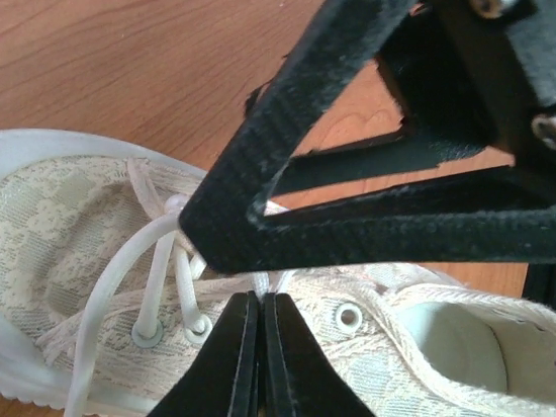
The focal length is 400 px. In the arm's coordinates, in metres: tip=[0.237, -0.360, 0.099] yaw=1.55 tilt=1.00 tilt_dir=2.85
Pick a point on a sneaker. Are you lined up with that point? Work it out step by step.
Sneaker: at (64, 313)
Going straight down, the gripper lands at: (262, 318)
Gap right in the picture ≈ -0.046 m
Gap up in the picture ≈ 0.006 m
Picture right, in the arm's axes = (cos(yaw), sin(yaw)) = (cos(1.55), sin(1.55)) = (0.021, 1.000)
Picture up, in the arm's axes = (-sin(yaw), cos(yaw)) = (-1.000, 0.021)
Move = gap right × picture right + gap up × picture up = -0.046 × (0.021, 1.000) + 0.006 × (-1.000, 0.021) = (-0.007, -0.046) m
Goal = tip + move = (0.237, -0.360) + (-0.007, -0.046) = (0.230, -0.406) m
Length of the move = √((-0.007)² + (-0.046)²) = 0.047 m
Lined up (within 0.02 m)? 0.047 ≥ 0.02, so no
